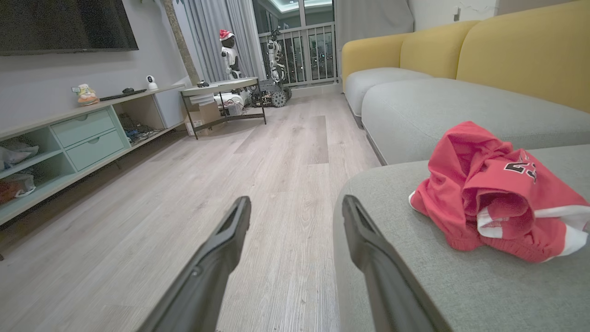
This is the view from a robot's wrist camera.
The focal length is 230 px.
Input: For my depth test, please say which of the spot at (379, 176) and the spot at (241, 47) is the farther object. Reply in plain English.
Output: Ranking the spot at (379, 176) and the spot at (241, 47) by depth, the farther comes out as the spot at (241, 47).
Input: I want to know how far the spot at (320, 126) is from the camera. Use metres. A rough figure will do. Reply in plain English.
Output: The spot at (320, 126) lies at roughly 2.1 m from the camera.
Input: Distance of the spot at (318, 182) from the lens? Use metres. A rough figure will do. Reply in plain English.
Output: The spot at (318, 182) has a depth from the camera of 1.2 m.
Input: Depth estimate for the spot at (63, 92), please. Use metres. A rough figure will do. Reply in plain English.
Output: Measured from the camera, the spot at (63, 92) is 1.6 m away.
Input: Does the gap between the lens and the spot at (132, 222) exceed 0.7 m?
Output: yes
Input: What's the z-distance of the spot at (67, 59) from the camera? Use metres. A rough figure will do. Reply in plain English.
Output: The camera is separated from the spot at (67, 59) by 1.6 m.
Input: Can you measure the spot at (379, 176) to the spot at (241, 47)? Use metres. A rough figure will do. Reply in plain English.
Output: The straight-line distance between the spot at (379, 176) and the spot at (241, 47) is 3.7 m.
